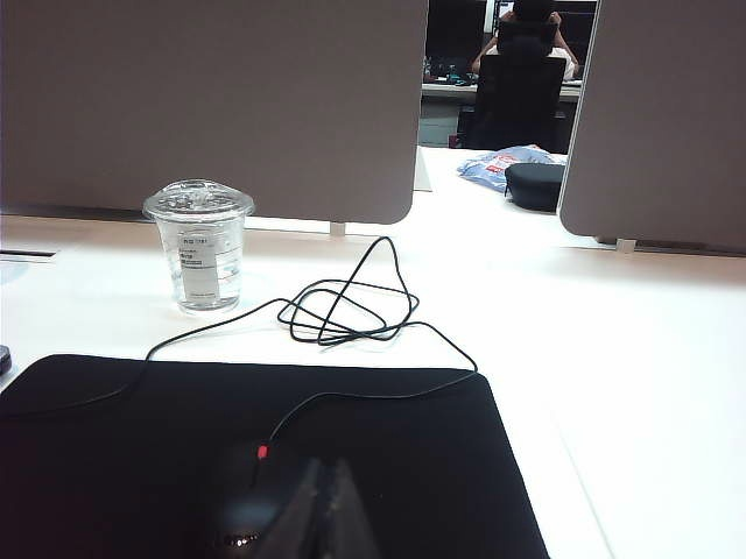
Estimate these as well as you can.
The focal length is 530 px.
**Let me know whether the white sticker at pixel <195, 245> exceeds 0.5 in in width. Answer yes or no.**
Yes.

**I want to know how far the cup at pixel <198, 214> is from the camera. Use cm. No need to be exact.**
About 47 cm.

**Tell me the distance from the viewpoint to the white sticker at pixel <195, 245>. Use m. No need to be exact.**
About 0.47 m.

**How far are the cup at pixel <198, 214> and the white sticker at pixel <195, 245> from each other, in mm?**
About 27 mm.

